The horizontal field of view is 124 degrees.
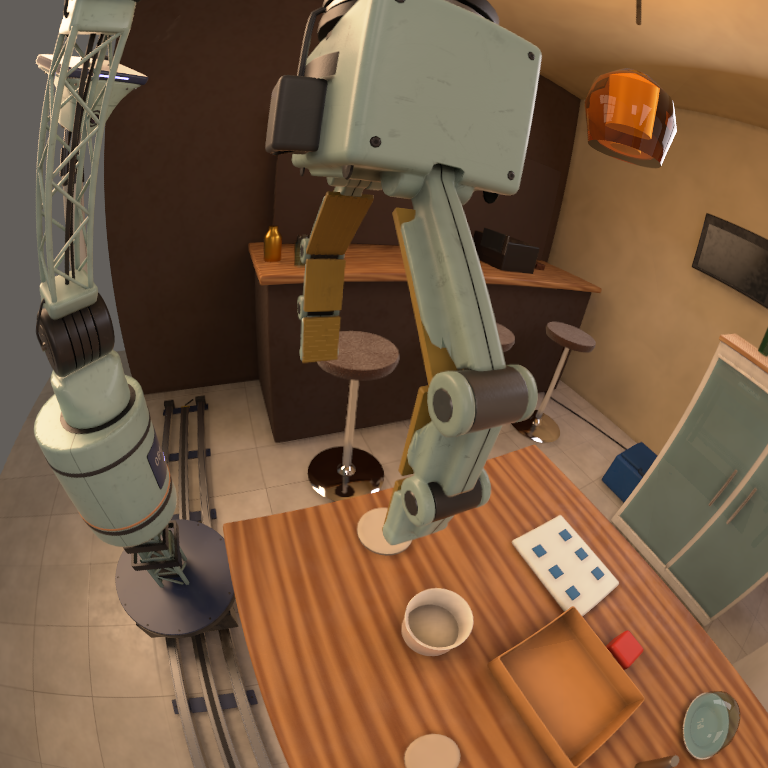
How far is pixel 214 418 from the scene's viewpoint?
2104 millimetres

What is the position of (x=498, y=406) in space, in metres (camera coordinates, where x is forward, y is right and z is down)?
(0.107, 0.036, 0.007)

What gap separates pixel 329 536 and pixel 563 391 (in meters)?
2.95

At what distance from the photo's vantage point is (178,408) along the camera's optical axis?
6.907ft

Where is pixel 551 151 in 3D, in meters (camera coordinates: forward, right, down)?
(2.397, 1.460, -2.026)

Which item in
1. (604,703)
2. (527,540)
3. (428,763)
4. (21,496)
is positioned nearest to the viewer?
(428,763)

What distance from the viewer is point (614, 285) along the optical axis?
245.6 cm

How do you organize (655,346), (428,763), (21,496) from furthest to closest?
1. (655,346)
2. (21,496)
3. (428,763)

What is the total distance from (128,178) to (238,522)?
203.0 cm

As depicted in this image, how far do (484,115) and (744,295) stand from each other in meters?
2.76

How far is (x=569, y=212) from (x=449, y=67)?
3436mm

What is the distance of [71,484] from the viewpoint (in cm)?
52.5

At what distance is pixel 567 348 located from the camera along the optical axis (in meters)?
2.11

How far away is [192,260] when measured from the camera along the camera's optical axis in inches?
73.86

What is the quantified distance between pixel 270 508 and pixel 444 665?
4.482 feet

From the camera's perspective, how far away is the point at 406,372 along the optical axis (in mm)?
2116

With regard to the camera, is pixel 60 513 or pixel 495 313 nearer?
pixel 60 513

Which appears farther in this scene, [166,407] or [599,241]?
[599,241]

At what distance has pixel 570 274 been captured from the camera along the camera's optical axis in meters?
2.62

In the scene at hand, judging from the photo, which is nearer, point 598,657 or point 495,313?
point 598,657

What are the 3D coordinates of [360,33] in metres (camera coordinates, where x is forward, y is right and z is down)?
(0.080, -0.008, -0.120)

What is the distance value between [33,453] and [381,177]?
2690 millimetres

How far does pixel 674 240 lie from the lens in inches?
73.34
